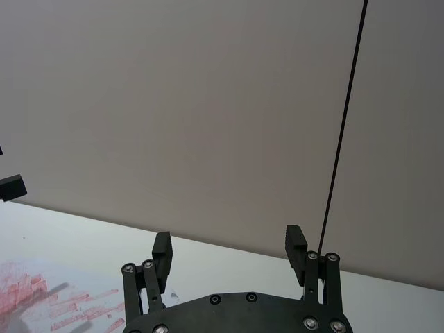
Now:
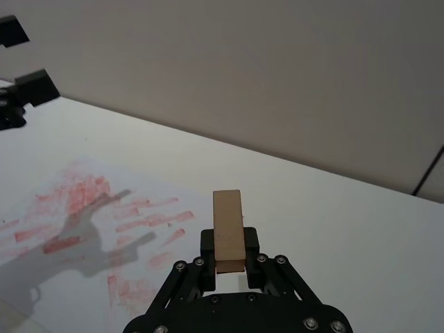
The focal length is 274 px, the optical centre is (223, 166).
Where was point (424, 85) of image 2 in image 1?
[305, 183]
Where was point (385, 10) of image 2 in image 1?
[270, 136]
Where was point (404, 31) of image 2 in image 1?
[284, 148]
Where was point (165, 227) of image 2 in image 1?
[104, 319]
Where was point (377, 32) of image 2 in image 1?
[268, 149]
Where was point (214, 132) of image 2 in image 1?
[153, 227]
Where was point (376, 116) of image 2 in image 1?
[279, 206]
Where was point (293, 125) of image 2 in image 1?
[220, 216]
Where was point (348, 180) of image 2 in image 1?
[268, 260]
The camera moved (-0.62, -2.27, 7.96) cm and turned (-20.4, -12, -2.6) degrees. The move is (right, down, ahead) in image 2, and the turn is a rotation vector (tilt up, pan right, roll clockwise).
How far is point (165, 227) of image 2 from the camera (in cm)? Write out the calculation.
In image 1: (104, 319)
Lens distortion: small
With the camera's turn undone = (104, 319) rotated by (20.4, 12, 2.6) degrees = (173, 200)
Disparity in y = 200 - 227 = -27 px
Pixels from centre = 200 - 166 = 34 px
Depth = (focal length × move down - pixels from centre × move ahead) / disparity = (274 × (-2.27) - 34 × 7.96) / (-27) = (-621.98 - 270.64) / (-27) = -892.62 / (-27) = 33.1 cm
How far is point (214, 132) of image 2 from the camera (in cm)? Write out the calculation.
In image 1: (153, 227)
Lens distortion: small
With the camera's turn undone = (153, 227) rotated by (20.4, 12, 2.6) degrees = (213, 126)
Disparity in y = 126 - 132 = -6 px, too small to triangulate
Depth by eye ≈ 47.3 cm
